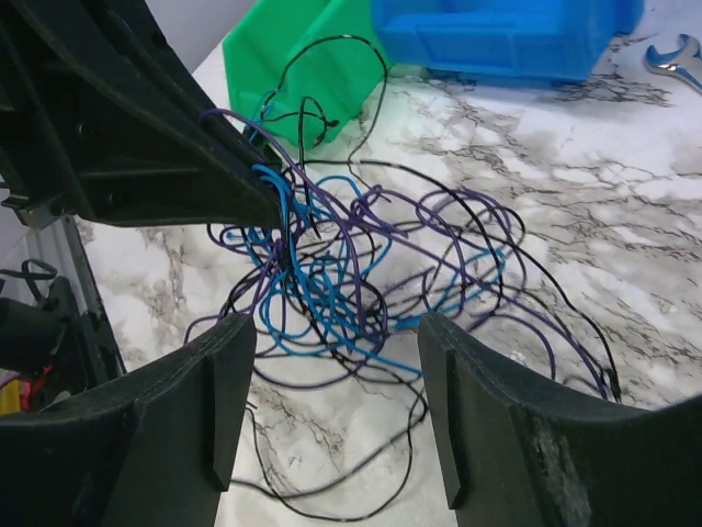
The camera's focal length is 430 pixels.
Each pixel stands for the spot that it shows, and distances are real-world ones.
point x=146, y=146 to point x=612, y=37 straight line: 11.0 inches
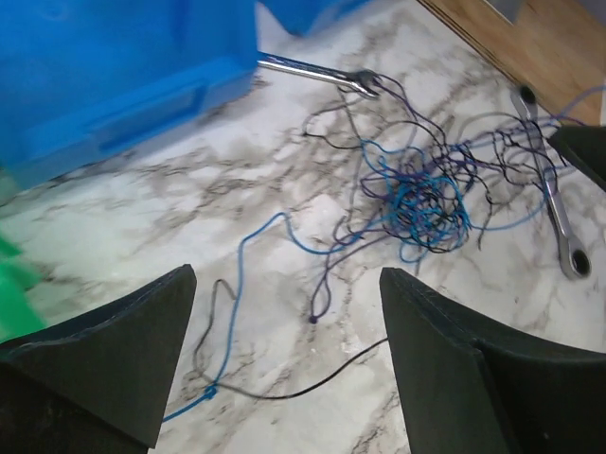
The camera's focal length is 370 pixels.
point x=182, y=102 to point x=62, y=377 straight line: 7.6 inches
